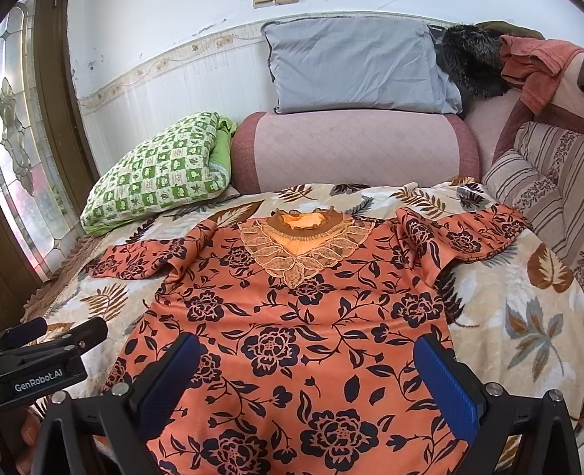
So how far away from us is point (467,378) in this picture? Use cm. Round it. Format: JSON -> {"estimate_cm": 6}
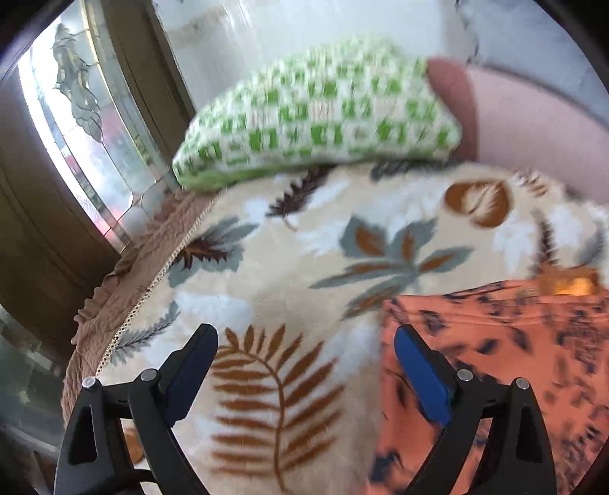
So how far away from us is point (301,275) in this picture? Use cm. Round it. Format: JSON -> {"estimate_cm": 25}
